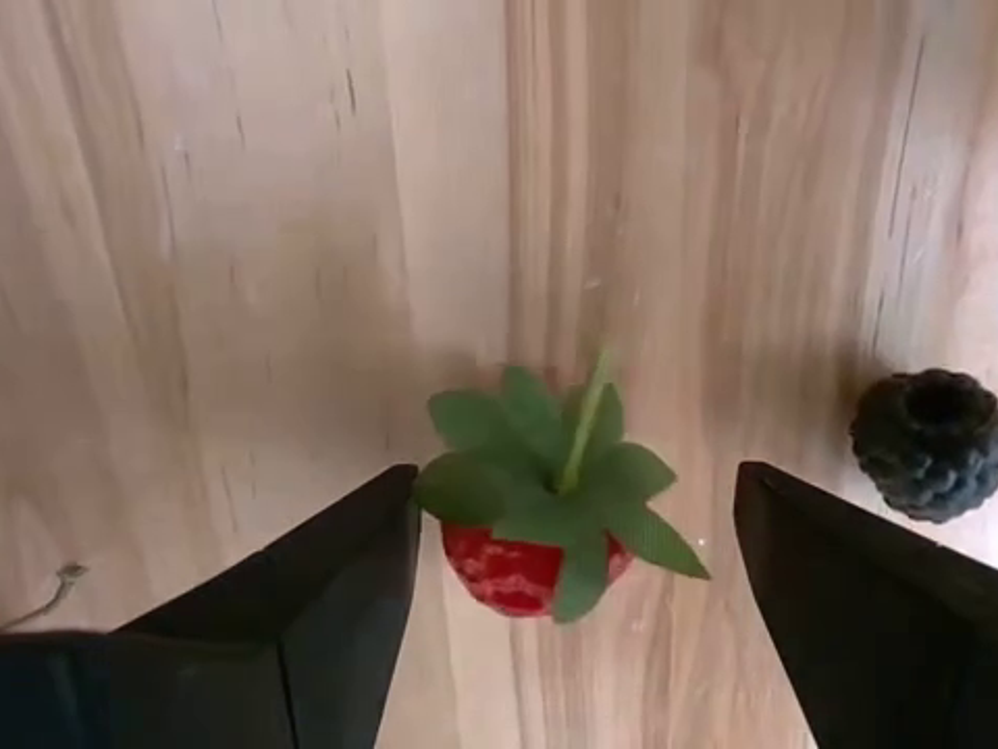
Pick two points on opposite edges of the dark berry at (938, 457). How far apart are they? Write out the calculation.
Real size ≈ 2.4 cm
Endpoints: (903, 373), (962, 515)
Apparent size = √((962 - 903)² + (515 - 373)²) = 154 px
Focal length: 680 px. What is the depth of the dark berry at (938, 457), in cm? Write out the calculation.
Distance = focal length × real size / apparent size = 680 × 2.4 / 154 = 10.6 cm
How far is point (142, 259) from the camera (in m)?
0.101
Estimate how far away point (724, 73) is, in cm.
10.0
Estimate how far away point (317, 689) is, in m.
0.067
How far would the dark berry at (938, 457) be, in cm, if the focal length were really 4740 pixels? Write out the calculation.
Distance = focal length × real size / apparent size = 4740 × 2.4 / 154 = 73.9 cm
